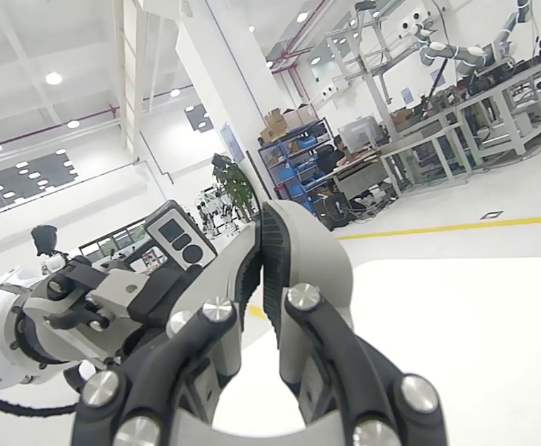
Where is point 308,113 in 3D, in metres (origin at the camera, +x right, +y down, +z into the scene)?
(0.521, -1.544, 4.472)

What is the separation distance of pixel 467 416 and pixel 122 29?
635.9 centimetres

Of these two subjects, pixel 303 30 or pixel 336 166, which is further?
pixel 303 30

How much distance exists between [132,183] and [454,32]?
6414 millimetres

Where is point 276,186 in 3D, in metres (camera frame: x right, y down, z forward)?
(0.069, -0.512, 4.479)

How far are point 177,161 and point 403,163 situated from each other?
4.527 m

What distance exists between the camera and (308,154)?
4.481m

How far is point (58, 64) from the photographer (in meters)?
5.173

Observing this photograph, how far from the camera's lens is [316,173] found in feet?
14.796

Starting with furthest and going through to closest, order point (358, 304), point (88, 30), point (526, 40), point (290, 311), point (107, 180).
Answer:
1. point (107, 180)
2. point (88, 30)
3. point (526, 40)
4. point (358, 304)
5. point (290, 311)

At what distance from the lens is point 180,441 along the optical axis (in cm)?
6.2

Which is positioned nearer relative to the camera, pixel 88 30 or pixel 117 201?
pixel 88 30

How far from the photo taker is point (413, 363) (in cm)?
41.9

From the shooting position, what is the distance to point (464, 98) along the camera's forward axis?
11.736ft

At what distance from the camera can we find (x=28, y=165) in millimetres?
6223

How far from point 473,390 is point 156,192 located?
703.6 centimetres

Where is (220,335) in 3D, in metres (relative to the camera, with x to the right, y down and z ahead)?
(-0.014, 0.030, 0.084)

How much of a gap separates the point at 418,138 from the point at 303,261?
420.5 cm

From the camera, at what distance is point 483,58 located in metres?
3.259

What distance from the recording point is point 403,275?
25.34 inches

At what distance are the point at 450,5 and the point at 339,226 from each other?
13.344 ft

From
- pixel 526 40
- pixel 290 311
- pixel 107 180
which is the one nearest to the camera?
pixel 290 311

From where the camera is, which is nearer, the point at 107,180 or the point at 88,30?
the point at 88,30
